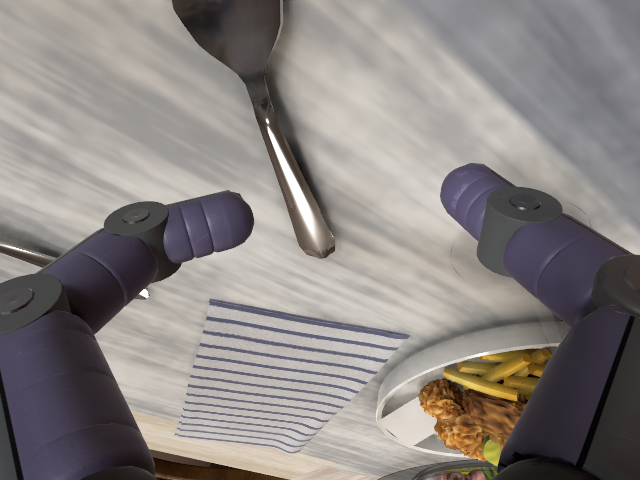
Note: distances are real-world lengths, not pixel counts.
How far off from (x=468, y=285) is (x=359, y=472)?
0.435 meters

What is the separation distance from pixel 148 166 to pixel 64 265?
0.420 feet

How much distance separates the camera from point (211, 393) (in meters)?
0.406

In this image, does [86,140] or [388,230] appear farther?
[388,230]

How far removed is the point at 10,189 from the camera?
0.224 meters

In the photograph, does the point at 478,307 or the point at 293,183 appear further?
the point at 478,307

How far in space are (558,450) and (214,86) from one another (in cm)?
17.2

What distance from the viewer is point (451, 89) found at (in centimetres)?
17.9

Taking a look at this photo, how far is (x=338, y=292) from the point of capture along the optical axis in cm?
28.6

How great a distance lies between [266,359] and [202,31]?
26.3 centimetres

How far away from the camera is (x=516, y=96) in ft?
0.594

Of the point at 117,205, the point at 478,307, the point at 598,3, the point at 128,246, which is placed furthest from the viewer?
the point at 478,307

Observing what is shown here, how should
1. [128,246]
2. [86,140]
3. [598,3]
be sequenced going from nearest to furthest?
[128,246]
[598,3]
[86,140]

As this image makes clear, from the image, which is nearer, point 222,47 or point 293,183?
point 222,47

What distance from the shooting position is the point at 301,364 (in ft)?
1.182

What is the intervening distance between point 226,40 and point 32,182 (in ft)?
0.441

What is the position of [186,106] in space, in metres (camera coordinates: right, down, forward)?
(-0.058, -0.058, 0.187)

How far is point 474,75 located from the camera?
17.5 cm

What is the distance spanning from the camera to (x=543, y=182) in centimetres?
21.5

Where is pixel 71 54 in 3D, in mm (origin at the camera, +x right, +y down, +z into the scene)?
(-99, -74, 171)

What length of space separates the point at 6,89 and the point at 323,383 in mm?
312

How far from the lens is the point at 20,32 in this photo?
165 millimetres

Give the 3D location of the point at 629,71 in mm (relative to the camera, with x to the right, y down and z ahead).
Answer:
(124, -68, 172)
